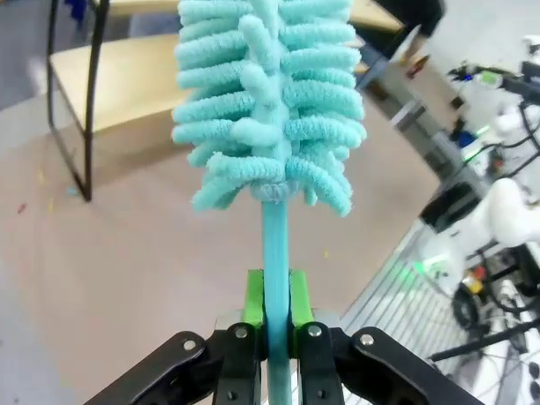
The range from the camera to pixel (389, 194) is 33.8 inches.
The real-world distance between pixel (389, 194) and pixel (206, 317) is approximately 24.4 inches.
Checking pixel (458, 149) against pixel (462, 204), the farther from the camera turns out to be pixel (462, 204).
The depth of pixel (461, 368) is 31.7 inches.
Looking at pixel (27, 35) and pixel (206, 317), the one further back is pixel (27, 35).
